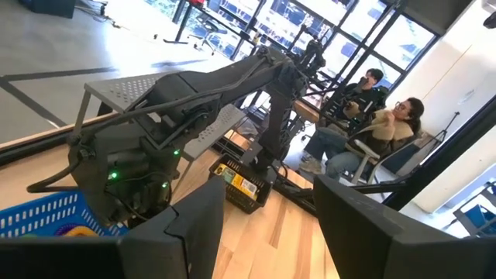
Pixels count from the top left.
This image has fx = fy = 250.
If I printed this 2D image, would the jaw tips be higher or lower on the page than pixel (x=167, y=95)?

lower

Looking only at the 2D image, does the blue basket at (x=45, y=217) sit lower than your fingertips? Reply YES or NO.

YES

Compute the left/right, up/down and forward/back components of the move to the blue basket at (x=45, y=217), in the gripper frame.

30.0 centimeters to the left, 16.5 centimeters down, 19.6 centimeters forward

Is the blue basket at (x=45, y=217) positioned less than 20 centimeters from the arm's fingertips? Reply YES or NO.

NO

